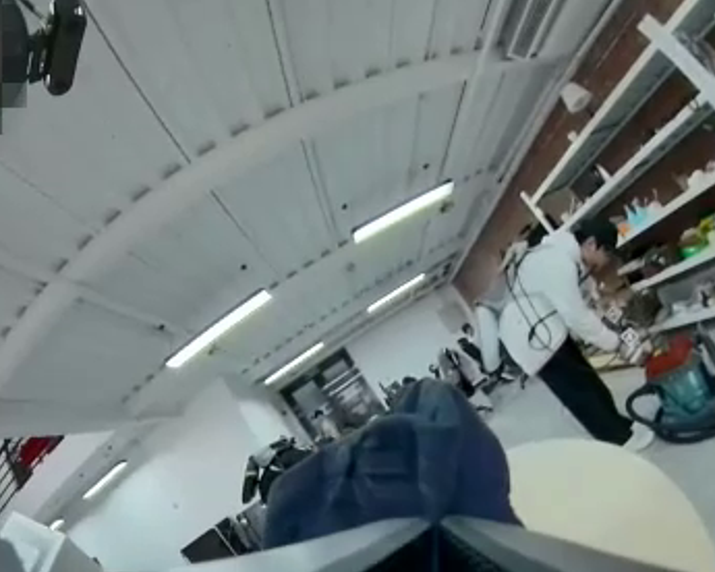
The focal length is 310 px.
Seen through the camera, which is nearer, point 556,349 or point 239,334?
point 556,349

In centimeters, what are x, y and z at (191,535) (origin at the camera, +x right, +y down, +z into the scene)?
(-287.9, 364.4, 388.1)

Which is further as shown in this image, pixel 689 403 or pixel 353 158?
pixel 353 158

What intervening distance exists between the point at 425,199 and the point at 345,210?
85.1 cm

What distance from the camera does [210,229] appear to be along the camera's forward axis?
2572 mm

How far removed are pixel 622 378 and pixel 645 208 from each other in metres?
1.43

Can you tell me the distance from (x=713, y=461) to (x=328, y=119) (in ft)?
9.18

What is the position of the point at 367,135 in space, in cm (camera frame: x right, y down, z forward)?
(4.9, -127.3, 267.9)

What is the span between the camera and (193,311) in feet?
10.82

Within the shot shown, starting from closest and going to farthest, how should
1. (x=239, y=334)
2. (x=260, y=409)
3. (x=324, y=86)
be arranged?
(x=324, y=86), (x=239, y=334), (x=260, y=409)

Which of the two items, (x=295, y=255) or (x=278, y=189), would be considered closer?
(x=278, y=189)

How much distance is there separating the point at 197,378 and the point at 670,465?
5.26m

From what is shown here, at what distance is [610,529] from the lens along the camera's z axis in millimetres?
207

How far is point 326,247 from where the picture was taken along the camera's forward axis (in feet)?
12.83

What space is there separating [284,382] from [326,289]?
185.7 cm

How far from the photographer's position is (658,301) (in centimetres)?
207.6

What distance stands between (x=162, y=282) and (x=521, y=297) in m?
2.79

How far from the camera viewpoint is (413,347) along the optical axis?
5427 mm

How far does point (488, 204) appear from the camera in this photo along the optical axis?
460.8cm

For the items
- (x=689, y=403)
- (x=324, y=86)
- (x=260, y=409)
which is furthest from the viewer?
(x=260, y=409)

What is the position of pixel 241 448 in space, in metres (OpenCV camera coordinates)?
(-1.866, 2.340, 4.370)

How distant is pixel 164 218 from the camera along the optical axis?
198.8cm

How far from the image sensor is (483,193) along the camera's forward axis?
15.282 ft
